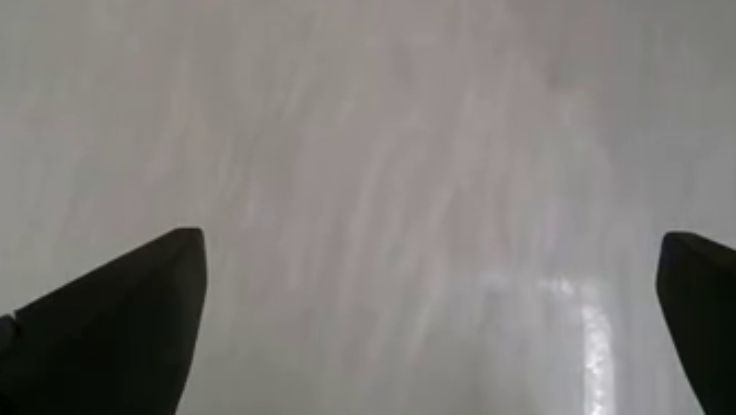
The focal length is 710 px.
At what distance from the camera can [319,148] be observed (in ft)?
0.72

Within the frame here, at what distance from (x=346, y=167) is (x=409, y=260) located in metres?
0.03

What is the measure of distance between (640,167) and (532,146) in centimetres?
3.2

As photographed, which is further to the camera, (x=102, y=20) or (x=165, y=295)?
(x=102, y=20)

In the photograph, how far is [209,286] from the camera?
0.679ft

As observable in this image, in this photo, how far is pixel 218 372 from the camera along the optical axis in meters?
0.20

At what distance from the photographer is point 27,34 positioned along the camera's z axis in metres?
0.23

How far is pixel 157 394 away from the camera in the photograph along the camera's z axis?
9.0 centimetres

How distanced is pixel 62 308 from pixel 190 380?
12.8 cm

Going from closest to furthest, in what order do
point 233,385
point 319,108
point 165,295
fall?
point 165,295 → point 233,385 → point 319,108

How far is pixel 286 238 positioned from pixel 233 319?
0.089 feet

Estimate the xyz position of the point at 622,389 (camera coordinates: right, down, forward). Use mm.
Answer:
(67, 48, 193)

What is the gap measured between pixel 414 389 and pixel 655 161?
0.10m

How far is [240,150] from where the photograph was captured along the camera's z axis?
0.719 feet

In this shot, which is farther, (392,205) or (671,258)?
(392,205)

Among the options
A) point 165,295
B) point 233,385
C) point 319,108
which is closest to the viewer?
point 165,295

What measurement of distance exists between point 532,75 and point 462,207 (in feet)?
0.16

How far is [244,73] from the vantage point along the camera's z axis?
227 mm

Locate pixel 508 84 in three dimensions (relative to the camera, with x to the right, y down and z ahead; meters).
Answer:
(0.044, -0.039, 0.222)

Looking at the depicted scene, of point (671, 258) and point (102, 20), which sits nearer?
point (671, 258)

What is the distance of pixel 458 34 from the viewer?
0.23 meters

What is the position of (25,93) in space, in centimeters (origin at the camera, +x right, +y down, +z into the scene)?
(-11.1, -3.7, 22.8)

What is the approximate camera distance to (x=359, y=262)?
207 mm
